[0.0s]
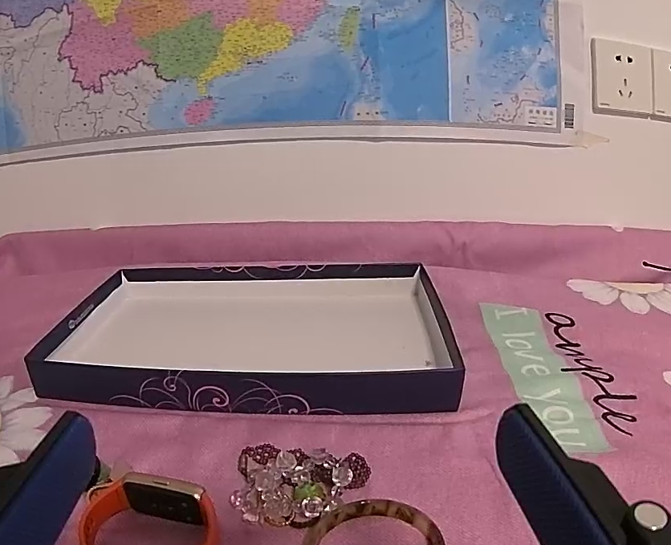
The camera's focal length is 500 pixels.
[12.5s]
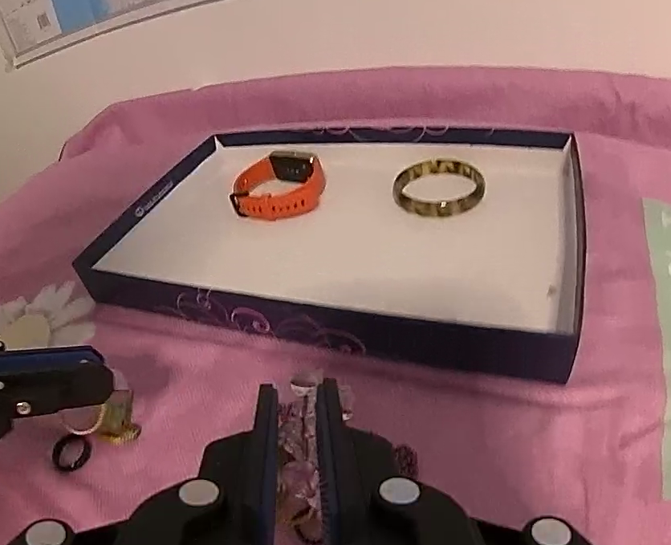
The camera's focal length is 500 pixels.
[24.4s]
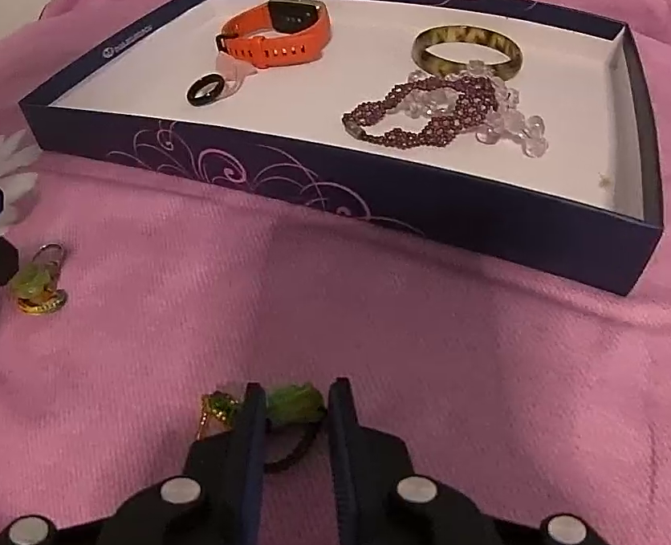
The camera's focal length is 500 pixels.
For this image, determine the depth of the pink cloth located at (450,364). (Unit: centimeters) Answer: 13.5
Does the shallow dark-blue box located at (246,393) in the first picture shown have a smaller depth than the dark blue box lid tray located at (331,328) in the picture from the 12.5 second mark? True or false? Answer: False.
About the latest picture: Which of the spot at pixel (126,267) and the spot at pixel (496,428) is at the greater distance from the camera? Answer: spot at pixel (126,267)
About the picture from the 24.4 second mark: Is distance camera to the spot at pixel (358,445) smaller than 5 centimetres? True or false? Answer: False.
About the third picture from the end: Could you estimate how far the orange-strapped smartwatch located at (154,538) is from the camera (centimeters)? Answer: 19.9
